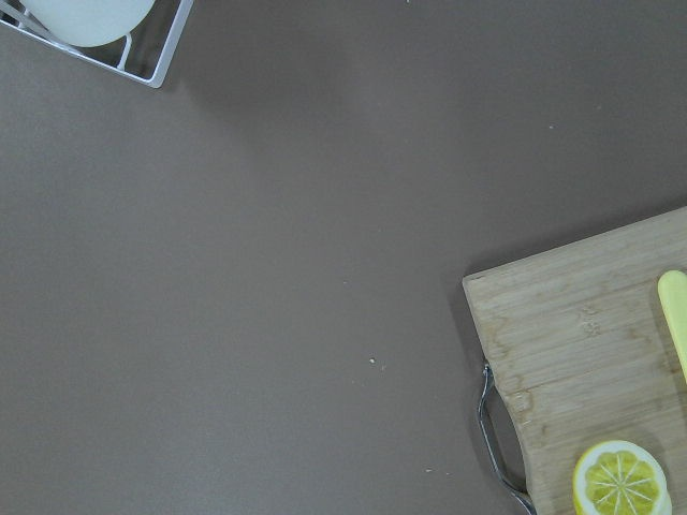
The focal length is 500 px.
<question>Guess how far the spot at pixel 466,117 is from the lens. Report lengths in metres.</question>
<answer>0.355 m</answer>
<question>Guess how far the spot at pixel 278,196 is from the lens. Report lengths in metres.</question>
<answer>0.363 m</answer>
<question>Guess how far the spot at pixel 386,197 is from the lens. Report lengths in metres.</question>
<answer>0.360 m</answer>
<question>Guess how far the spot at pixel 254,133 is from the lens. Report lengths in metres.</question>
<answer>0.362 m</answer>
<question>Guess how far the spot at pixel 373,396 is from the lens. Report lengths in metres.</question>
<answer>0.365 m</answer>
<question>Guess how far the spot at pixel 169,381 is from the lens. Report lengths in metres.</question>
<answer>0.371 m</answer>
